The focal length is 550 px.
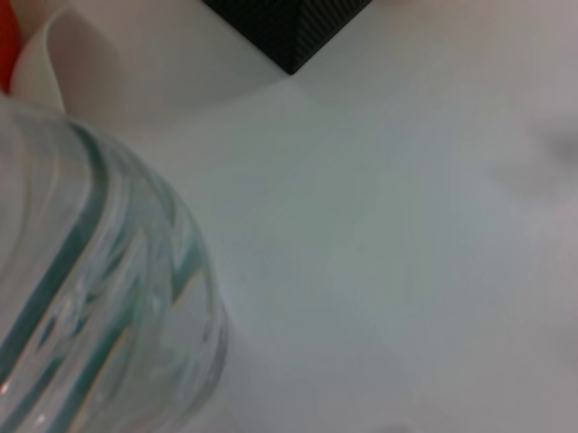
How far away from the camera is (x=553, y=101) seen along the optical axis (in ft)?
0.782

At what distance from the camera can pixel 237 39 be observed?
23.8 centimetres

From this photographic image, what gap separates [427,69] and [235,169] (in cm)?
9.5

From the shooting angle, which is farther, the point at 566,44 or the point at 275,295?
the point at 566,44

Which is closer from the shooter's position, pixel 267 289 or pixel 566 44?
pixel 267 289

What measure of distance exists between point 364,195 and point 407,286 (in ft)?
0.130

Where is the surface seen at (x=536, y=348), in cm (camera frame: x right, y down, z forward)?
(9.3, 4.8, 20.5)

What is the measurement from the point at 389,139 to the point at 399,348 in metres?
0.085

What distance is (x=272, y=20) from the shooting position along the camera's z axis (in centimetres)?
20.9

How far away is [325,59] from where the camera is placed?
0.780 feet

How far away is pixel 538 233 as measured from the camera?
219mm

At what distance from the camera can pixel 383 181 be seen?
0.222 m

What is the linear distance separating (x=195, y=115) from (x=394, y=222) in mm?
91

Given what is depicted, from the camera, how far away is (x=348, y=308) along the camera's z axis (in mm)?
205

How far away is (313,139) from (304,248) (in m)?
0.047

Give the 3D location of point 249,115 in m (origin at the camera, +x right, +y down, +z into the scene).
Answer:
(-0.014, -0.043, 0.227)

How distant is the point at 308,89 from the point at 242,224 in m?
0.066

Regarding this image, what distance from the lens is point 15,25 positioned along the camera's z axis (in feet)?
0.743

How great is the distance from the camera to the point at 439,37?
24.5 centimetres

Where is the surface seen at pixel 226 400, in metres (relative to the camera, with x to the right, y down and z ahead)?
(-0.020, 0.063, 0.193)
